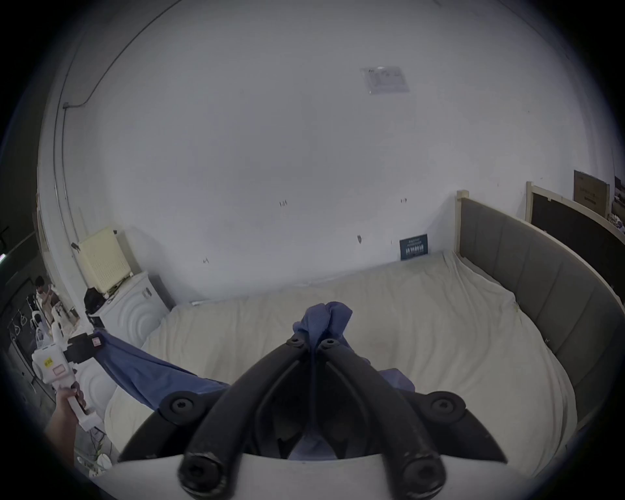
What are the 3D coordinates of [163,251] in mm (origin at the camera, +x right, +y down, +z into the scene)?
(-1136, 5, 1115)

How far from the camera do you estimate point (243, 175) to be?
34.25 inches

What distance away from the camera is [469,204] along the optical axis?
675mm

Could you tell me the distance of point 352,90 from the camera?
2.143 ft

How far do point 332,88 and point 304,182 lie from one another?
1.664 ft

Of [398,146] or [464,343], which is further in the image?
[398,146]

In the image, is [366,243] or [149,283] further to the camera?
[149,283]

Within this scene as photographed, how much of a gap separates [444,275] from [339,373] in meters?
0.894

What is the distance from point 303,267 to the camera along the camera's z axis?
3.486 ft

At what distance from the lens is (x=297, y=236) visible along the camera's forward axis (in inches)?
38.95

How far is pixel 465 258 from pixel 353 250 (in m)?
0.620

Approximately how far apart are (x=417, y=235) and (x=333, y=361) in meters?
1.044

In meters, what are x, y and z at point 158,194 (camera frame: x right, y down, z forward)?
(-1.036, -0.377, 0.929)

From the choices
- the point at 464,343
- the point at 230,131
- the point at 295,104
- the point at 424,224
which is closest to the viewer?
the point at 464,343

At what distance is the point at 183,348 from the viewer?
0.721 m

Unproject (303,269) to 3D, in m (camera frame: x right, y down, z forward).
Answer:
(-0.051, 0.108, 1.067)

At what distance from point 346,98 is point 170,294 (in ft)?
6.262

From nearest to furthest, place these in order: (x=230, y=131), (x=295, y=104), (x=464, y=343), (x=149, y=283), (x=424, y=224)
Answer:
1. (x=464, y=343)
2. (x=295, y=104)
3. (x=230, y=131)
4. (x=424, y=224)
5. (x=149, y=283)

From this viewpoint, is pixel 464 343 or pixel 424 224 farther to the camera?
pixel 424 224

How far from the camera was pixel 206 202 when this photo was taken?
37.09 inches

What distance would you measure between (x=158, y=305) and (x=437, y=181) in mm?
2089

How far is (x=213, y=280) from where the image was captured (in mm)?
1165

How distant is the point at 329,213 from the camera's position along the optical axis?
3.038ft
